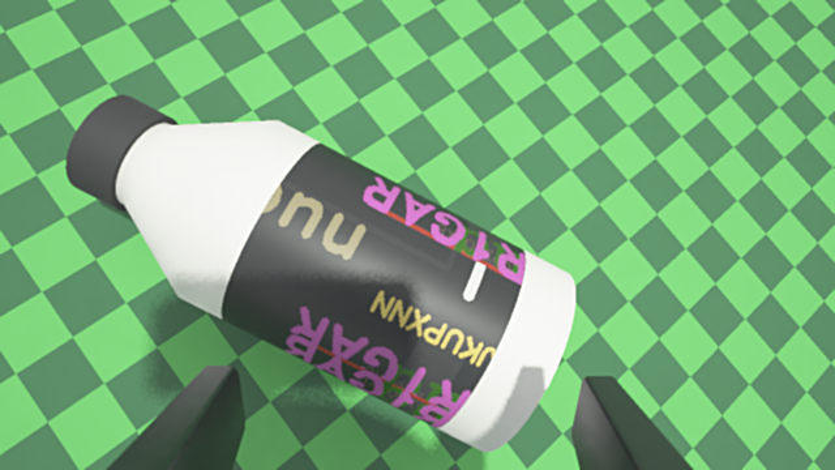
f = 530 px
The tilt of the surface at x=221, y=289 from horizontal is 53°.
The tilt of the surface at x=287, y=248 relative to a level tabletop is 17°.
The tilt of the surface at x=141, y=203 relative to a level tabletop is 51°.
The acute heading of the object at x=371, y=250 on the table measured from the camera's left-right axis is 26°.
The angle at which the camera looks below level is 71°.
